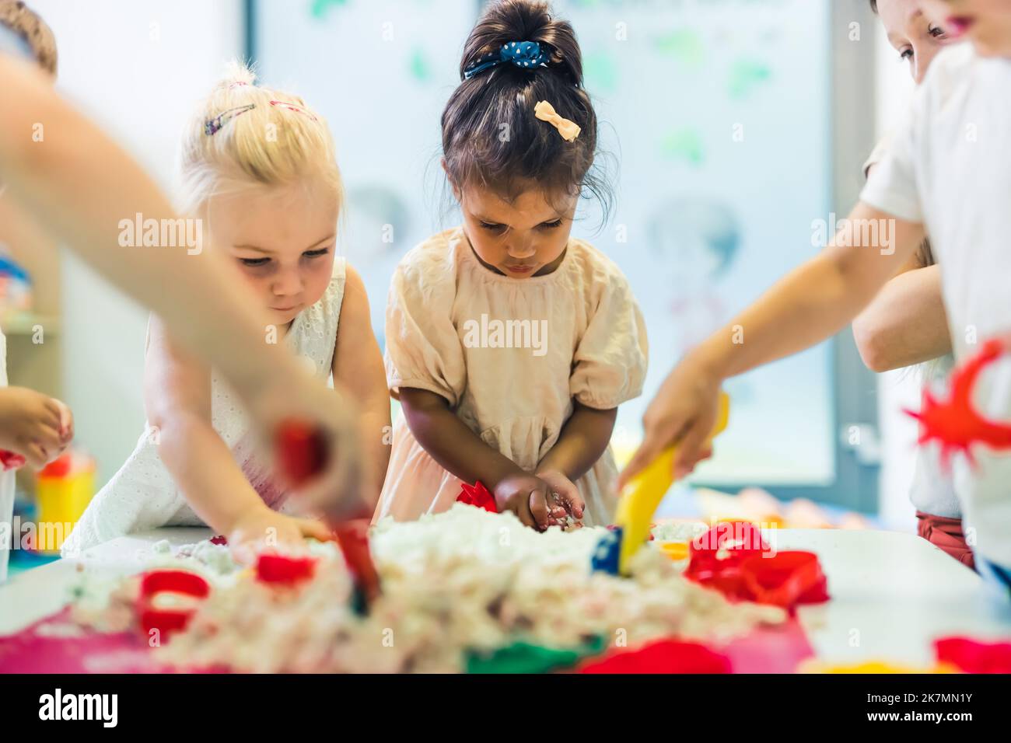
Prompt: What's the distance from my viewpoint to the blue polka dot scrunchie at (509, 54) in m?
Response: From the lens, the blue polka dot scrunchie at (509, 54) is about 1.44 meters away.

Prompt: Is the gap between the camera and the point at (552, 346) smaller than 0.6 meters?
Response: Nope

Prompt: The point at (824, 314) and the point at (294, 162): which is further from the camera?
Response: Of the point at (824, 314) and the point at (294, 162), the one farther from the camera is the point at (294, 162).

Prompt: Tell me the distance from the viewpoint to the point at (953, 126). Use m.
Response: From the lens, the point at (953, 126) is about 0.99 meters away.

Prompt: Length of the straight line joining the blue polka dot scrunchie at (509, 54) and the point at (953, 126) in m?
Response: Measured in 3D, the distance from the blue polka dot scrunchie at (509, 54) to the point at (953, 126) is 0.56 meters.

